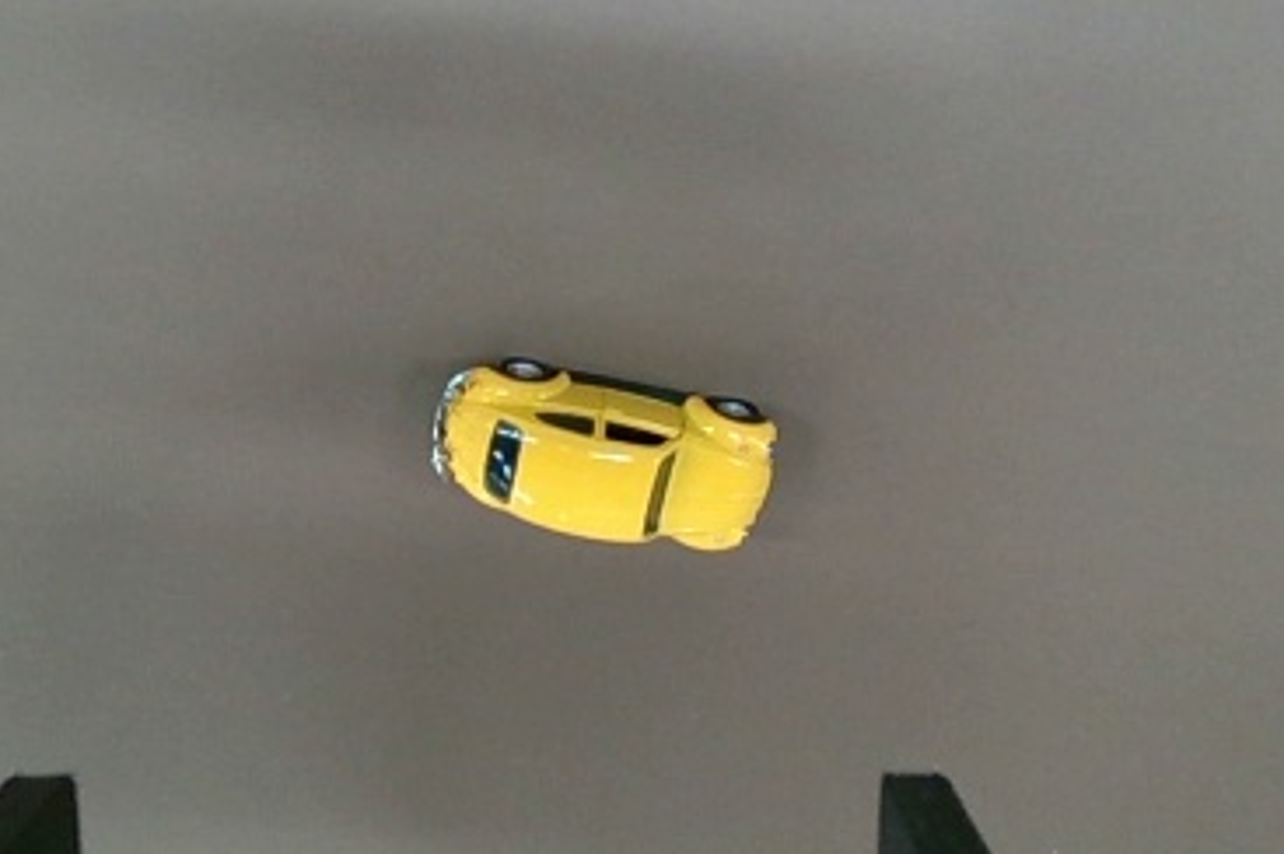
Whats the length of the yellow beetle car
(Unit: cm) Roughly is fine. Roughly 11 centimetres.
